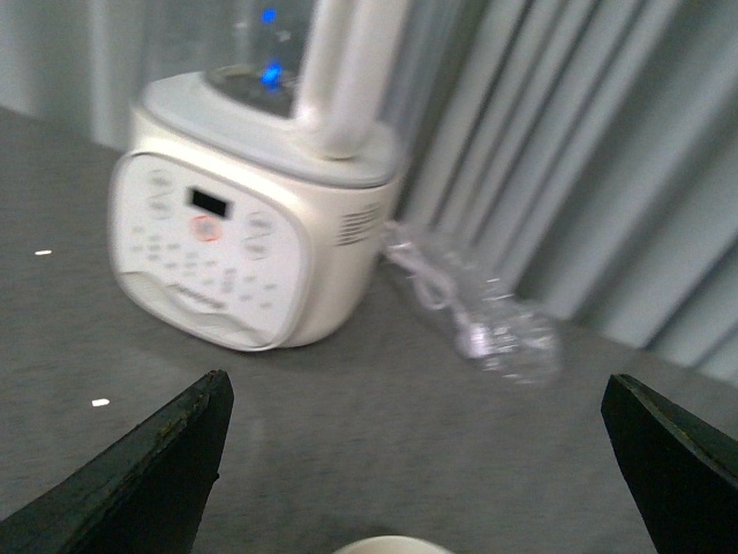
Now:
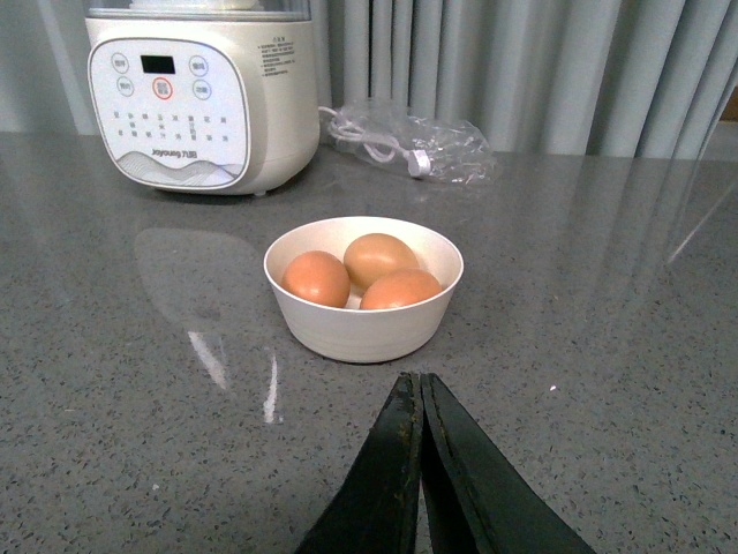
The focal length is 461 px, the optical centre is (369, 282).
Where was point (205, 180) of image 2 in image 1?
[226, 335]
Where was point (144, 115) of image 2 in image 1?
[171, 246]
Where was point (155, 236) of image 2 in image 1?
[140, 405]
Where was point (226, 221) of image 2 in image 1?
[235, 394]
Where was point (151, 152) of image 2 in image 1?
[166, 285]
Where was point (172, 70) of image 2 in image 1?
[224, 216]
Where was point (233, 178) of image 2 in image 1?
[261, 345]
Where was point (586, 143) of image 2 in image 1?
[645, 339]
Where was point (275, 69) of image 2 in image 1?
[353, 238]
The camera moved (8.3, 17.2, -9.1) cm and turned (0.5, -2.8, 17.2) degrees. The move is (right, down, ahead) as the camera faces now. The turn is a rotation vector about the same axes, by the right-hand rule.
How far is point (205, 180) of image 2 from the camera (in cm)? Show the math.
Match in image 1: (226, 335)
Lens distortion: small
With the camera's turn undone = (226, 335) rotated by (-0.5, 2.8, -17.2) degrees = (272, 374)
Disparity in y = 374 - 180 = 194 px
Pixels from centre = 374 - 282 = 92 px
Depth = (focal length * move down - pixels from centre * move ahead) / disparity = (461 * 17.2 - 92 * (-9.1)) / 194 = (7929.2 - (-837.2)) / 194 = 8766.4 / 194 = 45.2 cm
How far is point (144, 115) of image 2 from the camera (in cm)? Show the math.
Match in image 1: (171, 246)
Lens distortion: small
With the camera's turn undone = (171, 246) rotated by (-0.5, 2.8, -17.2) degrees = (196, 306)
Disparity in y = 306 - 115 = 191 px
Pixels from centre = 306 - 282 = 24 px
Depth = (focal length * move down - pixels from centre * move ahead) / disparity = (461 * 17.2 - 24 * (-9.1)) / 191 = (7929.2 - (-218.4)) / 191 = 8147.6 / 191 = 42.7 cm
